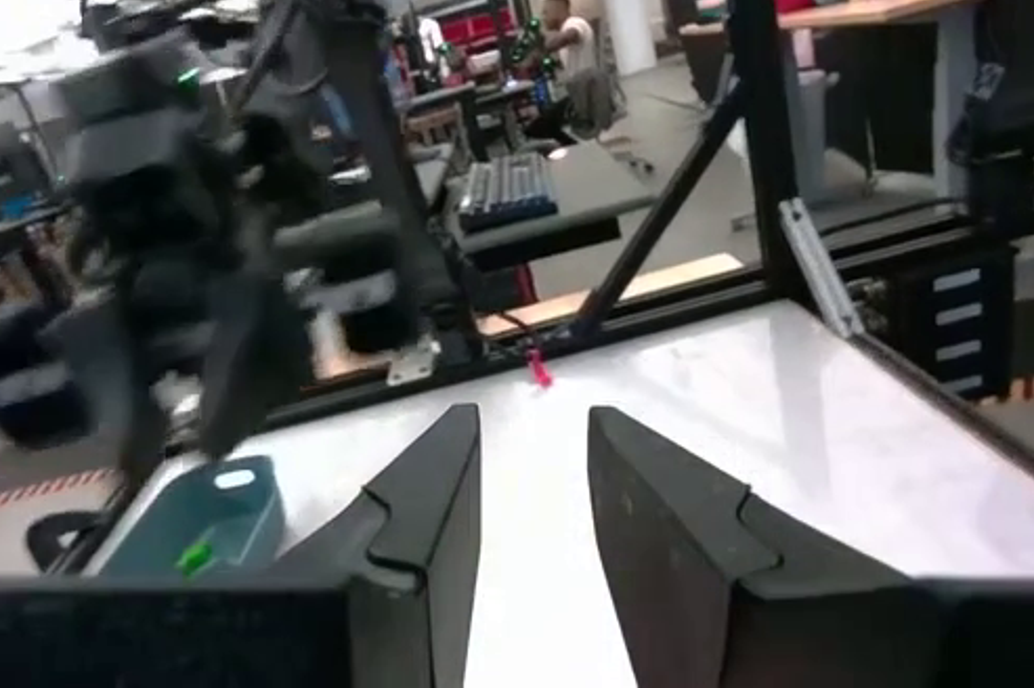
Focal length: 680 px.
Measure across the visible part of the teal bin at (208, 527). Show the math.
Actual span ~ 12.1 cm
Edge pixels: (125, 536), (282, 508)
Apparent span = sqrt((282 - 125)**2 + (536 - 508)**2) = 159 px
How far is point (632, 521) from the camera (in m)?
0.08
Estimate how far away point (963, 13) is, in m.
1.95
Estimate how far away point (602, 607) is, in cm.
41.0
